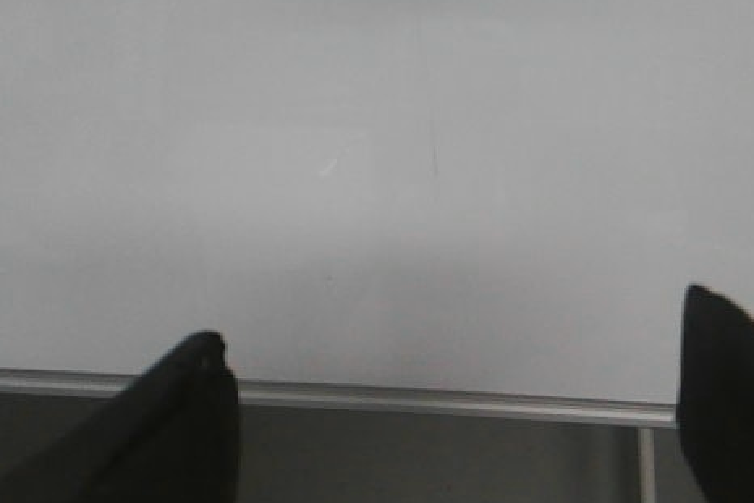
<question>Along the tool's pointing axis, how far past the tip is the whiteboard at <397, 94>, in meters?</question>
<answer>0.215</answer>
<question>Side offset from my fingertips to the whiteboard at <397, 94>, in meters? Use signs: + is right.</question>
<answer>-0.025</answer>
